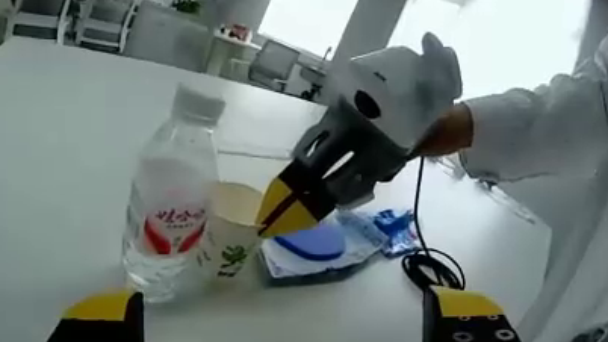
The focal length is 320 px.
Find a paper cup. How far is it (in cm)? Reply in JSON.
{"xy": [229, 244], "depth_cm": 25.9}
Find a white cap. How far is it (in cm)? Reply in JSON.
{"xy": [194, 105], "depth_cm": 18.2}
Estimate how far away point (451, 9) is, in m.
2.468
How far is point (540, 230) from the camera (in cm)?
112.6
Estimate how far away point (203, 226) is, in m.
0.222
